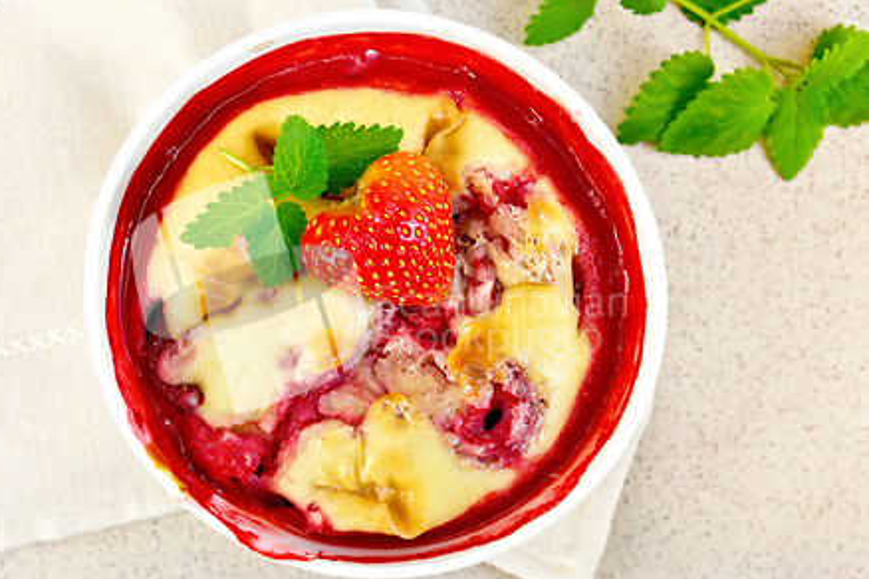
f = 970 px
- Is the whole red strawberry at (387, 234) small enough across to fit a 0.02 m opening?
- nope
- The white bowl at (354, 26) width?
- 0.127 m
- How wide is the green leaf at (723, 115), so I know how far to open the claw?
- 0.018 m
- The dessert in bowl at (379, 298): how wide?
- 0.124 m
- Give me the range from the camera to the mint sprig at (282, 181).
- 0.197 m
